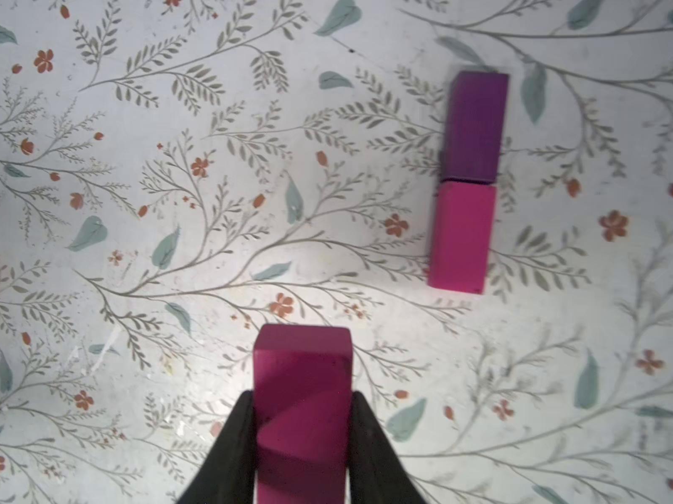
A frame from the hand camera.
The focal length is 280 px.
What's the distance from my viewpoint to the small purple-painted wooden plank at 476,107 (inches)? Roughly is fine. 7 inches.
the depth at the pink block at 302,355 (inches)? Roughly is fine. 3 inches.
